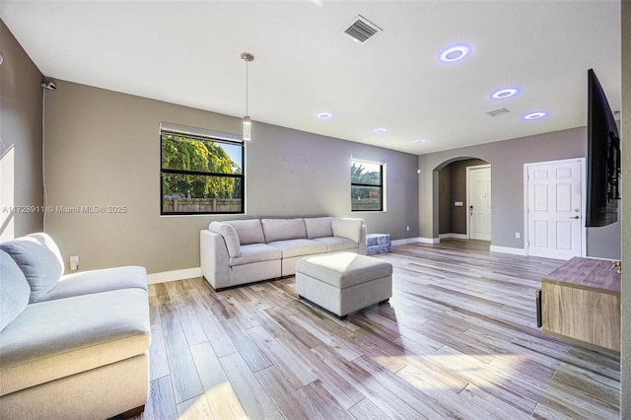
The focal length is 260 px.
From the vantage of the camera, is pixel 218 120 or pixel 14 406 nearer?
pixel 14 406

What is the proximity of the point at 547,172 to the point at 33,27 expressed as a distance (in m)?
7.48

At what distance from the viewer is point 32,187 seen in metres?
2.59

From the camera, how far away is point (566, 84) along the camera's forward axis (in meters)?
2.99

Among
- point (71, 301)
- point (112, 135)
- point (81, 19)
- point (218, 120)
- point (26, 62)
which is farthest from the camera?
point (218, 120)

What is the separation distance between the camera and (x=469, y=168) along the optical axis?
25.8 ft

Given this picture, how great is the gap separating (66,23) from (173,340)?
2653 millimetres

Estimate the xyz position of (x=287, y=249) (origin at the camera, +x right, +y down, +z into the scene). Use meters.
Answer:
(-0.40, 0.58, 3.73)

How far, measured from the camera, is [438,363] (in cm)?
174

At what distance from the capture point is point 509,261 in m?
4.74

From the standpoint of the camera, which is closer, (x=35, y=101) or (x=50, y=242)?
(x=50, y=242)

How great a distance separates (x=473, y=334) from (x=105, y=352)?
2473 mm

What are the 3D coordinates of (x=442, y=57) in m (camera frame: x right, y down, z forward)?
(1.21, -1.45, 2.47)

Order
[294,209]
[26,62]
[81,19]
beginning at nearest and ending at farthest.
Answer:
[81,19] < [26,62] < [294,209]

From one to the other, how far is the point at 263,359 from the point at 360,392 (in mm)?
693

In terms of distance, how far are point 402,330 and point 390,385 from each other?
0.71 meters

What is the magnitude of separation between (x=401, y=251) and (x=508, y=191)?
2613mm

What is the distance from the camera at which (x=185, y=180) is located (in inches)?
149

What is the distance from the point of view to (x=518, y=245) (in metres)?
5.46

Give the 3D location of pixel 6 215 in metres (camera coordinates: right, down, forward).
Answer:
(-2.54, 0.04, 2.13)

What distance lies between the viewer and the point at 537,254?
522 centimetres

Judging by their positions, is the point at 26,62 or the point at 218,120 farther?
the point at 218,120

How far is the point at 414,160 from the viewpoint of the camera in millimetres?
7176
